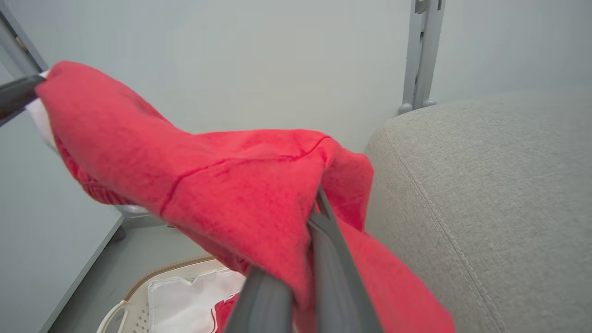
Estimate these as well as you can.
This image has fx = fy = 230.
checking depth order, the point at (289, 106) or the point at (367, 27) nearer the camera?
the point at (367, 27)
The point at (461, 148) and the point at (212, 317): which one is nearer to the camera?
the point at (461, 148)
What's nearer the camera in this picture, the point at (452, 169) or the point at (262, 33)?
the point at (452, 169)
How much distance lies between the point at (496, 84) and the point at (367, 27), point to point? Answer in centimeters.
about 41 cm
